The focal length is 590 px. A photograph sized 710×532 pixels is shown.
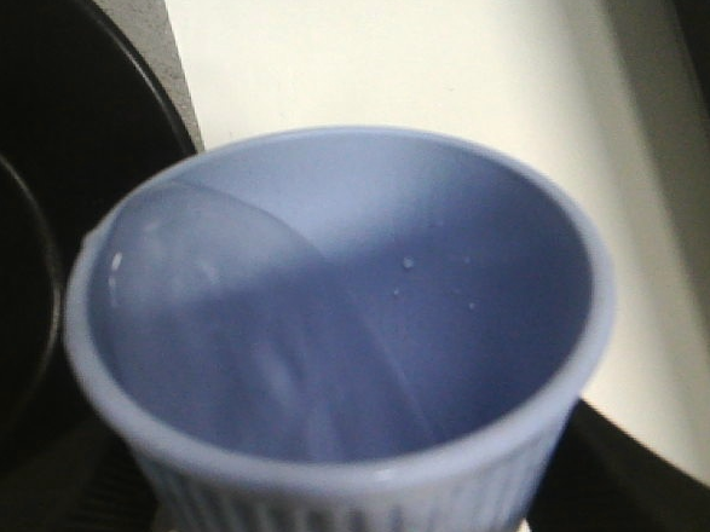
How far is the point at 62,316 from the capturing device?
7.00 inches

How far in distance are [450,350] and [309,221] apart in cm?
4.2

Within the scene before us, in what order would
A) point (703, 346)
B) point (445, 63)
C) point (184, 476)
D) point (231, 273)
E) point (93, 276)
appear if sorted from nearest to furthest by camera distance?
1. point (184, 476)
2. point (93, 276)
3. point (231, 273)
4. point (703, 346)
5. point (445, 63)

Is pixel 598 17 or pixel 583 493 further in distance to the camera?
pixel 598 17

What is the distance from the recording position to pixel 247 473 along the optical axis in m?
0.063

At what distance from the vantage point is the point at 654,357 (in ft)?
1.071

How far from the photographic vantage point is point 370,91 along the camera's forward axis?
0.382 meters

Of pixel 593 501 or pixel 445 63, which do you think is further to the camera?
pixel 445 63

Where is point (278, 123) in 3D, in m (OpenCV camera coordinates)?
(-0.054, -0.101, 0.417)

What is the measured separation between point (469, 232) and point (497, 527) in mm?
56

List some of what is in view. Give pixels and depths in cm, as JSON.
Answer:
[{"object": "ribbed cup", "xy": [347, 339], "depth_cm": 13.9}]

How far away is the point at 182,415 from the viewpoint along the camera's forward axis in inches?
4.52

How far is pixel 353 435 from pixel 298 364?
21mm

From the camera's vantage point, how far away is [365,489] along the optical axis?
63 millimetres

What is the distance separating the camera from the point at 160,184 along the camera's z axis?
107mm

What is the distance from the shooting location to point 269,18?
41.0cm

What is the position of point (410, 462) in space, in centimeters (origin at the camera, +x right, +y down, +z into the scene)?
(0.6, 2.1, 6.5)

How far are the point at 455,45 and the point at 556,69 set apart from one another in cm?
6.1
